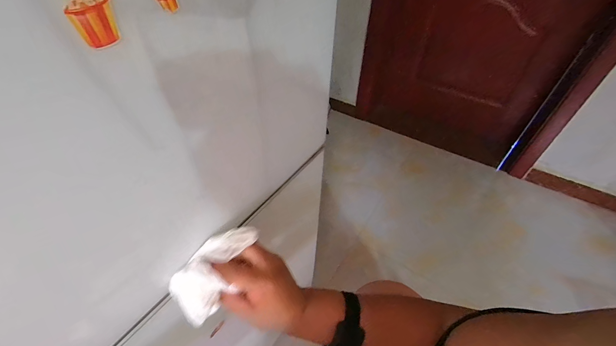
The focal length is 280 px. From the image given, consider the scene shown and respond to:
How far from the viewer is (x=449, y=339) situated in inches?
13.33

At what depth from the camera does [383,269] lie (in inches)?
44.95

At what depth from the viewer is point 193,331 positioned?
0.697m

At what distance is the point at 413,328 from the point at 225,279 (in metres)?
0.276

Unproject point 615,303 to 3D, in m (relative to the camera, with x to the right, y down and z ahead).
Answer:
(1.109, 0.471, 1.015)

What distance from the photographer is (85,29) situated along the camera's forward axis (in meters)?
0.153

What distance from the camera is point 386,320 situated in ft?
1.338

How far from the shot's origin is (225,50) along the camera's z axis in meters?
0.236

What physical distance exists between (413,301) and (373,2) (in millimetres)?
1249

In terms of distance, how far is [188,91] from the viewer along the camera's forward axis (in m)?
0.226

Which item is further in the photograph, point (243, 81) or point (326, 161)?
point (326, 161)

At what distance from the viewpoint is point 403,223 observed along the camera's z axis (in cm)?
160.3

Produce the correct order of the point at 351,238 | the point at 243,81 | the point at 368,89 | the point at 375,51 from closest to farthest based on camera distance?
the point at 243,81 → the point at 351,238 → the point at 375,51 → the point at 368,89

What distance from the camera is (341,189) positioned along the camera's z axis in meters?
1.416

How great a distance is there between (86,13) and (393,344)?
474 millimetres

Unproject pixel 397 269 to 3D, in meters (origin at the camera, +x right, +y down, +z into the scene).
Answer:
(0.366, 0.392, 1.146)

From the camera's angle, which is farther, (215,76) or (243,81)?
(243,81)

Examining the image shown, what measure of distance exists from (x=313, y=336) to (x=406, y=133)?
1.626 metres

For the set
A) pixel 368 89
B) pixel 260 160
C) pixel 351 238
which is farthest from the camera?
pixel 368 89

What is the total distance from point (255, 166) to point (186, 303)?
0.557ft

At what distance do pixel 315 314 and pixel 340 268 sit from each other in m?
0.859

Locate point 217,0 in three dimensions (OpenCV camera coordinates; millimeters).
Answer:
(-68, -131, 213)

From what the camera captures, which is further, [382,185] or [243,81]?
[382,185]
